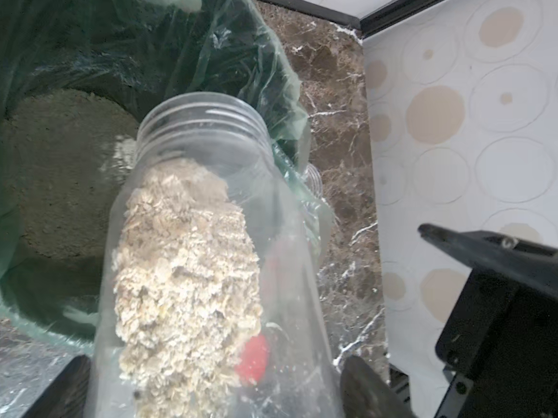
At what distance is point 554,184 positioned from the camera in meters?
0.602

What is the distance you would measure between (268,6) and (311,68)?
0.129 metres

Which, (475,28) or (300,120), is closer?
(300,120)

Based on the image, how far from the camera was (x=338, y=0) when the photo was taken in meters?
0.645

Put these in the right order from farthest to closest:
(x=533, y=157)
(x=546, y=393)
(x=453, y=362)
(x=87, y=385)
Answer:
1. (x=533, y=157)
2. (x=453, y=362)
3. (x=546, y=393)
4. (x=87, y=385)

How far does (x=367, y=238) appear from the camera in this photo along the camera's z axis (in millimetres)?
712

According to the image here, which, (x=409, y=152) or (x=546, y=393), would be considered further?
(x=409, y=152)

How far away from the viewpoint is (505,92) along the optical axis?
627 millimetres

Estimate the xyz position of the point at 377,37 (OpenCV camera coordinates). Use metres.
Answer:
(0.211, -0.359, 0.760)

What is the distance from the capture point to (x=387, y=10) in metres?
0.705

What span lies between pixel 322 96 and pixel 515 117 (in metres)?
0.313

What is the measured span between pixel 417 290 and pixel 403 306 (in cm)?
5.0

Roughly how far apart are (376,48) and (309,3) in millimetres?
210

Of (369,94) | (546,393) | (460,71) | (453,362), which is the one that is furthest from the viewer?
(369,94)

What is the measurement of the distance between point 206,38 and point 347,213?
50.8 centimetres

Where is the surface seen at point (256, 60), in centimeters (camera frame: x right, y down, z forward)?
(-1.6, -9.2, 21.0)

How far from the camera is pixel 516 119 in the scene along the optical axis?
622mm

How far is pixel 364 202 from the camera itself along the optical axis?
0.708 meters

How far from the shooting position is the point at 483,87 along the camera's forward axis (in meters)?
0.646

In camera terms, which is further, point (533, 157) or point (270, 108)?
point (533, 157)

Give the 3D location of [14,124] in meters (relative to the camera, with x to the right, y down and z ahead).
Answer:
(-0.254, -0.076, 0.265)

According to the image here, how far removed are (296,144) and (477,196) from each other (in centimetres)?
58.3

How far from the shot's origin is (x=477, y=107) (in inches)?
25.80
